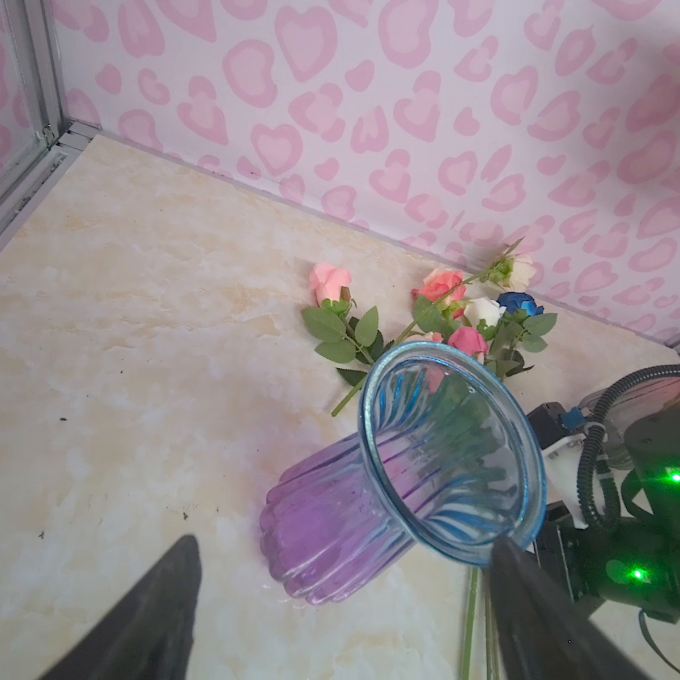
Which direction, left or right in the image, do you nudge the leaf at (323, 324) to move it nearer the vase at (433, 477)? right
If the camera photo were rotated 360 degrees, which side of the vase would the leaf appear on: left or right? left
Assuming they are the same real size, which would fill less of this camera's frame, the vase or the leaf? the leaf
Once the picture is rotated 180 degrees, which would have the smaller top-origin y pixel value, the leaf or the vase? the vase
